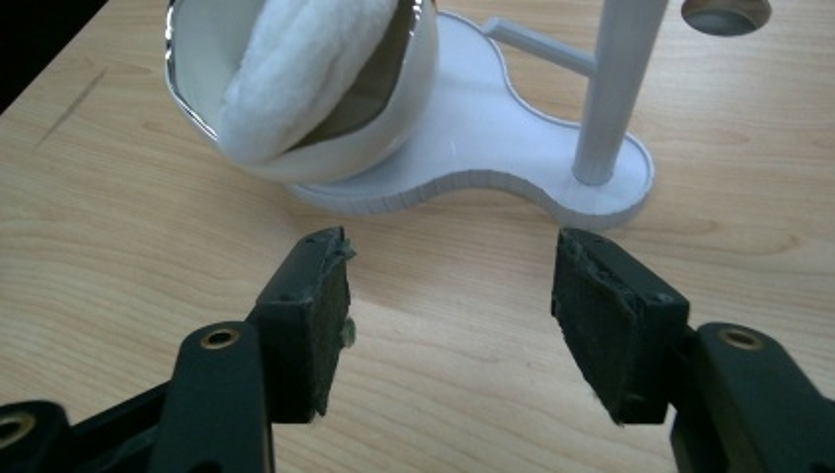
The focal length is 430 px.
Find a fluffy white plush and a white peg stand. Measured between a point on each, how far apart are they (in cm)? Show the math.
Fluffy white plush: at (314, 40), depth ≈ 14.4 cm
White peg stand: at (485, 142), depth ≈ 24.5 cm
Difference across the image ≈ 7.5 cm
Depth difference = 24.5 - 14.4 = 10.1 cm
Total distance = sqrt(difference across the image^2 + depth difference^2) = sqrt(7.5^2 + 10.1^2) = 12.6 cm
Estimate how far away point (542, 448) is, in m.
0.181
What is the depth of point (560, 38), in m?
0.290
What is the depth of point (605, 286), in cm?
7.7
